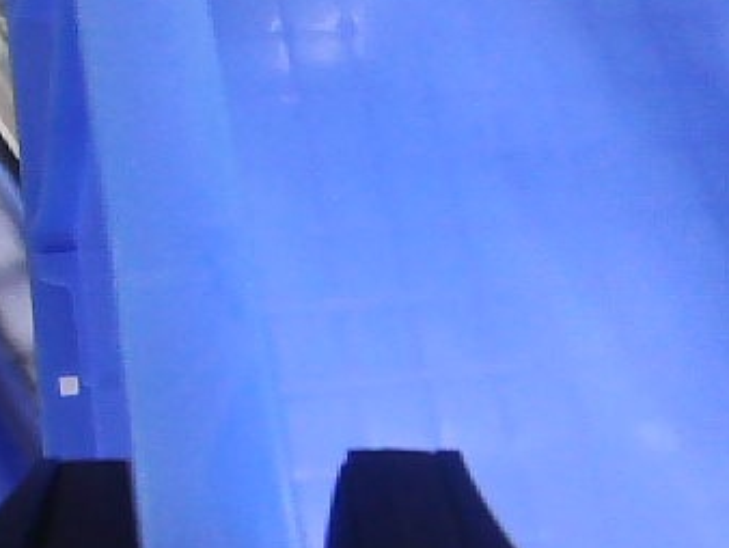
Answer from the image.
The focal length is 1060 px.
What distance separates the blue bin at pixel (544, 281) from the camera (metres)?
0.31
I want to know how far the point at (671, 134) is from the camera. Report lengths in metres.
0.35
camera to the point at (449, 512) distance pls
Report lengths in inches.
4
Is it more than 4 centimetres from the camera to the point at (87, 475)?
yes
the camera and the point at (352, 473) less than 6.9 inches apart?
yes
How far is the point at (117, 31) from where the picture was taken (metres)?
0.14
